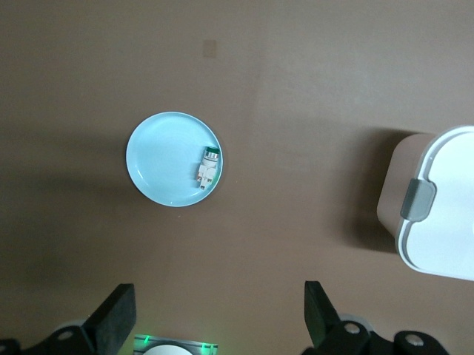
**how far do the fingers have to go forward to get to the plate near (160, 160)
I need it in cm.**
About 41 cm.

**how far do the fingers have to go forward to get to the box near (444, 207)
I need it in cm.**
About 27 cm.

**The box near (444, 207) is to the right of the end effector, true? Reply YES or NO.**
YES

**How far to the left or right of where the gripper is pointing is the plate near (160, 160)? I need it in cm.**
15 cm to the left, roughly.

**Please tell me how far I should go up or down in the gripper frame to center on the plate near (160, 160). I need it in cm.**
Move the gripper 7 cm up.

